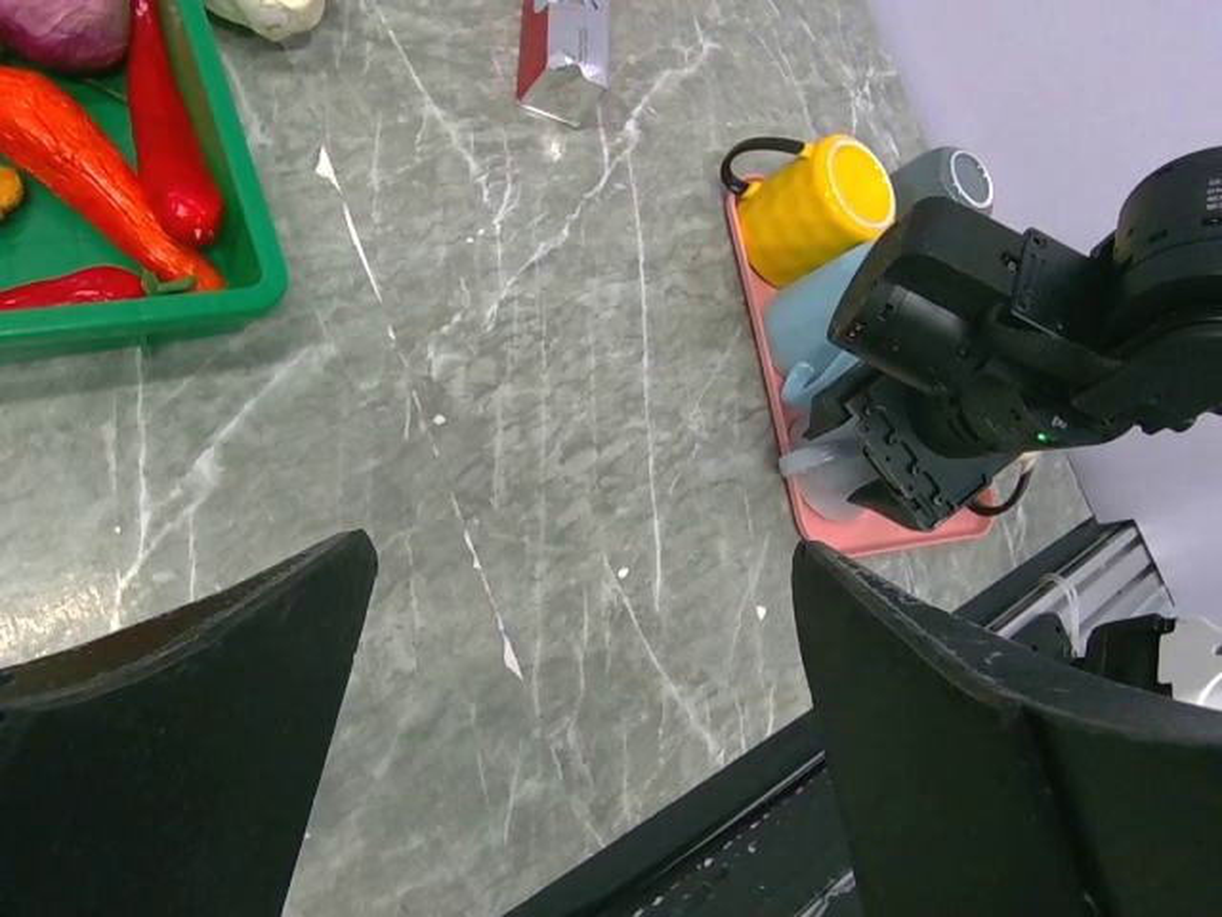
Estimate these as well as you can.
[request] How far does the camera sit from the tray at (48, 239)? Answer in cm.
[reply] around 35 cm
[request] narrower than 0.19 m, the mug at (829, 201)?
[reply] yes
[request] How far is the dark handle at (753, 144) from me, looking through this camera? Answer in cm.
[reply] around 55 cm
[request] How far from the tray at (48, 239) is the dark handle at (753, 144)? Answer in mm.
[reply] around 440 mm
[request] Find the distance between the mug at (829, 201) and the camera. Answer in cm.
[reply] around 50 cm
